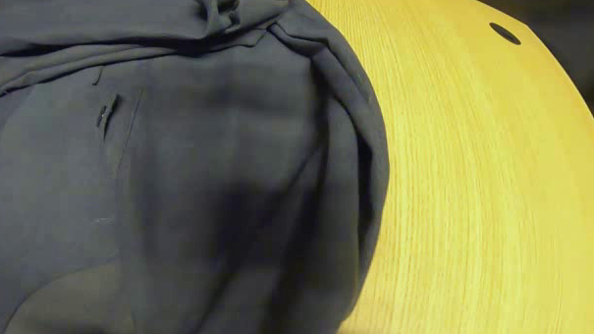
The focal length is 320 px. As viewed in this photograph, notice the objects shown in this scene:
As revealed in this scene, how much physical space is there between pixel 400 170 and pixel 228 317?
0.459ft

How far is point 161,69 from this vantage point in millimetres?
210

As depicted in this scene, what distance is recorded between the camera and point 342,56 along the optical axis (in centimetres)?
23.0

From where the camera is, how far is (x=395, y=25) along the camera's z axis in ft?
0.977

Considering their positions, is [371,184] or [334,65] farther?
[334,65]

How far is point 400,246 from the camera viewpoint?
0.167 m

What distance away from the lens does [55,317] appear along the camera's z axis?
10.7cm

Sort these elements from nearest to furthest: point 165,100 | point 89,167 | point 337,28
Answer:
point 89,167, point 165,100, point 337,28

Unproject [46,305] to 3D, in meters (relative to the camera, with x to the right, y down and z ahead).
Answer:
(-0.128, 0.079, 0.110)

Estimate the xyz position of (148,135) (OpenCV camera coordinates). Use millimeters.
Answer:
(-88, -24, 175)

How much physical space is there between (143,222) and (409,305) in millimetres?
152

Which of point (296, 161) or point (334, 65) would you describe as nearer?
point (296, 161)

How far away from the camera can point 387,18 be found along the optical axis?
30.4cm

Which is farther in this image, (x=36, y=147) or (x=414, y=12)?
(x=414, y=12)

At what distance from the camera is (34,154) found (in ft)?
0.505

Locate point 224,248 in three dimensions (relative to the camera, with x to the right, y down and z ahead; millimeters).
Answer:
(-35, 45, 148)

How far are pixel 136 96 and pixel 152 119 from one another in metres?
0.028

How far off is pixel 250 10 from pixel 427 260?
0.218m

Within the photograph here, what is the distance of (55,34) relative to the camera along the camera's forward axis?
0.184 meters

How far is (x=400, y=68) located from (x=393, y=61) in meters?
0.010

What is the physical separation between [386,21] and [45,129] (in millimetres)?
335

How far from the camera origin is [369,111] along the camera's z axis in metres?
0.200

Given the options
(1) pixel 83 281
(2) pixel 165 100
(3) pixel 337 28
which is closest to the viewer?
(1) pixel 83 281
